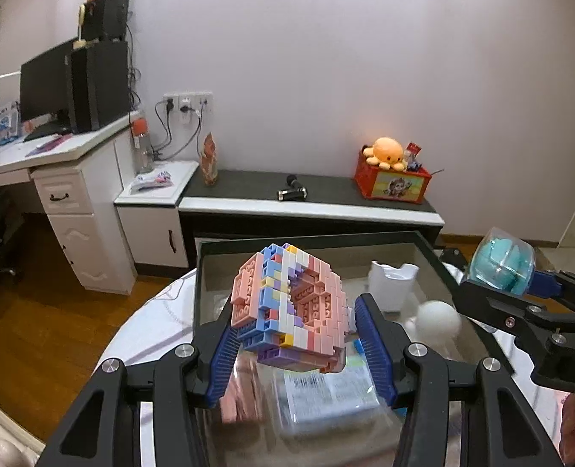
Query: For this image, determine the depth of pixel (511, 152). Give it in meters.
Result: approximately 1.21 m
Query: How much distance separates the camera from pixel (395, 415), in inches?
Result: approximately 7 in
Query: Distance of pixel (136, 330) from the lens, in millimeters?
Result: approximately 234 mm
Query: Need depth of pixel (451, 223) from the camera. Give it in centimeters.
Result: approximately 155 cm
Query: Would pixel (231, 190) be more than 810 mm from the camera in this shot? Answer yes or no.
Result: yes
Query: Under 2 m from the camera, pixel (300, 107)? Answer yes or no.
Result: yes
